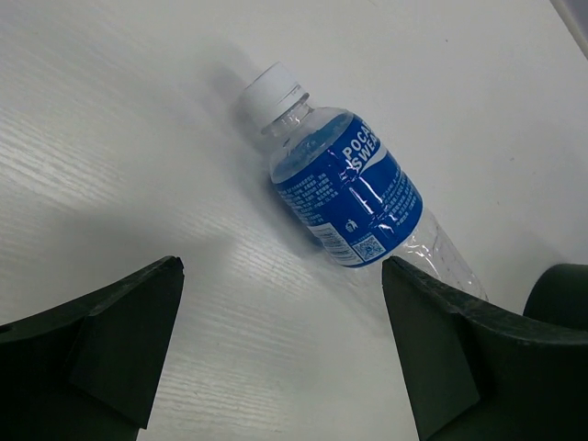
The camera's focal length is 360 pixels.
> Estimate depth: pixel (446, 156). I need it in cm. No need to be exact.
30 centimeters
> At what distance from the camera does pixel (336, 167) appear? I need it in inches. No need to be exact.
7 inches
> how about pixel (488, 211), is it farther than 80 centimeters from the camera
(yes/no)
no
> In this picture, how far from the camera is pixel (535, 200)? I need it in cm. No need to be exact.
38 centimeters
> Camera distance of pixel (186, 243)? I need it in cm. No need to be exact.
19 centimeters
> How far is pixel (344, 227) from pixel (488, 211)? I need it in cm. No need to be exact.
22 centimeters
